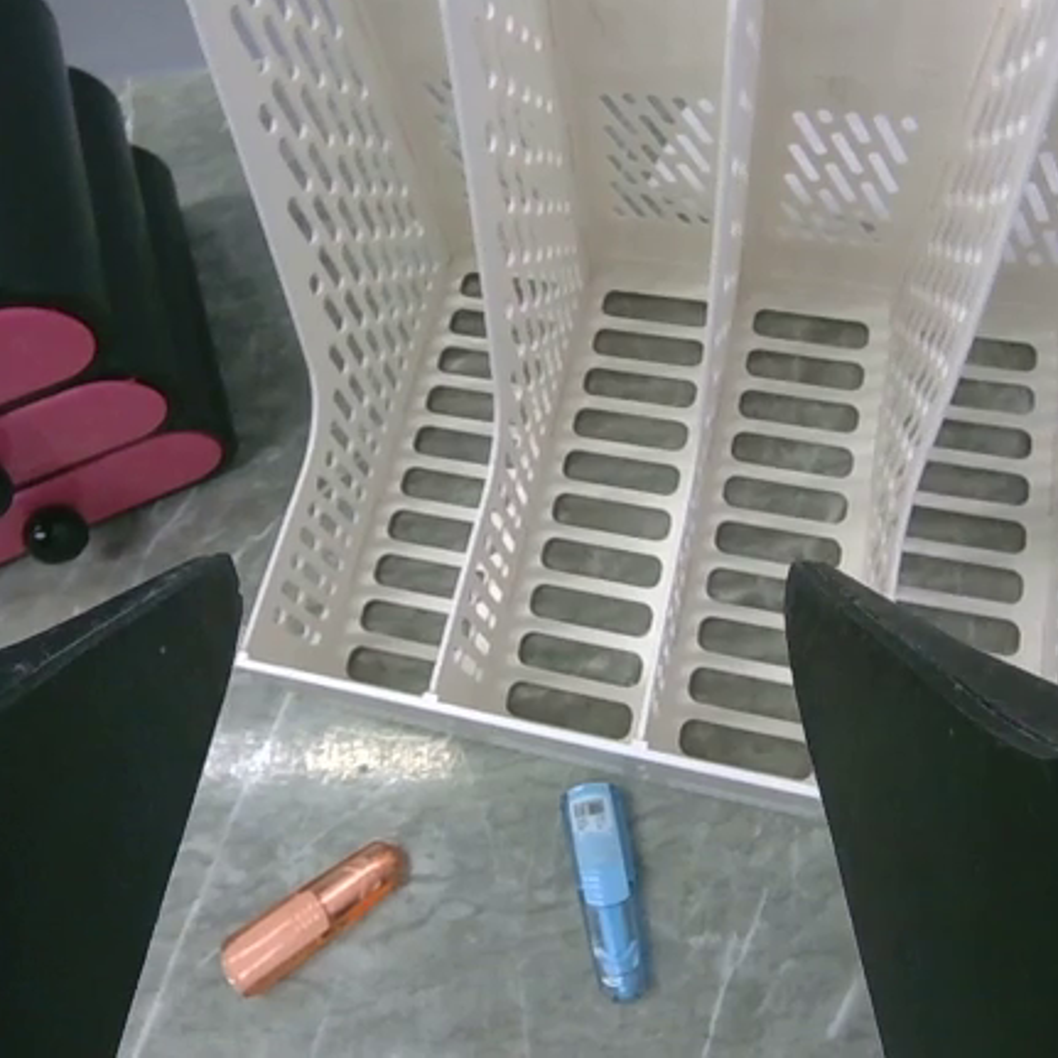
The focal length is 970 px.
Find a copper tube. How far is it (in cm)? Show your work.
Location: (310, 916)
Edge pixels: (226, 979), (404, 852)
Size in the image = sqrt((404 - 226)**2 + (979 - 852)**2) = 219 px
True size ~ 9.0 cm
Depth = focal length * true size / size in the image = 970 * 9.0 / 219 = 39.9 cm
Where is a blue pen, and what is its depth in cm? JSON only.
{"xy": [595, 806], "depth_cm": 41.4}
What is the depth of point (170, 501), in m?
0.515
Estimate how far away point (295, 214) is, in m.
0.364
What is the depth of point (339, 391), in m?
0.427
